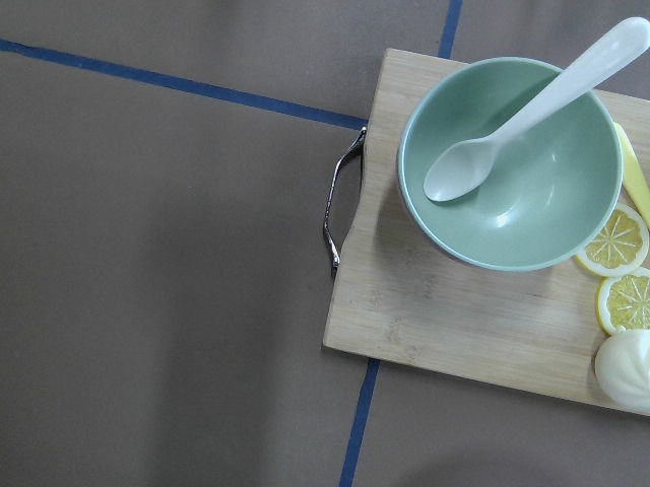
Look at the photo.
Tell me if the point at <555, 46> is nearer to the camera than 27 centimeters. nope
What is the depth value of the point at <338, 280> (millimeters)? Close to 361 millimeters.
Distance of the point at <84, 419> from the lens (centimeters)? The point at <84, 419> sits about 36.9 centimeters away.
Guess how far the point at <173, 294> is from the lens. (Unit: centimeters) That's 37.3 centimeters.
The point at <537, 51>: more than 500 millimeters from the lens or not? nope
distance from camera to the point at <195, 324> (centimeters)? The depth is 37.2 centimeters.
